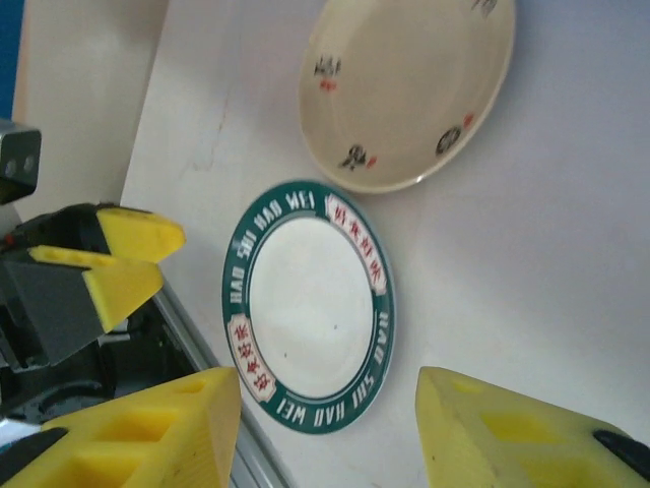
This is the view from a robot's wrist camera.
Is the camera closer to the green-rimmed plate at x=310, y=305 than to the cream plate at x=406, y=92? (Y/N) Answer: N
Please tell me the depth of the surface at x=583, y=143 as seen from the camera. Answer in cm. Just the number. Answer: 18
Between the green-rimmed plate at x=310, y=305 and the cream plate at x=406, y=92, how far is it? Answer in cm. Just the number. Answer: 16
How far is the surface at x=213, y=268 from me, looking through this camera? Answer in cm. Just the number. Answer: 40
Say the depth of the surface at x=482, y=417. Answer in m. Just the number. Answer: 0.07
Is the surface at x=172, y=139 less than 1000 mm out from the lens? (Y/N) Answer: Y
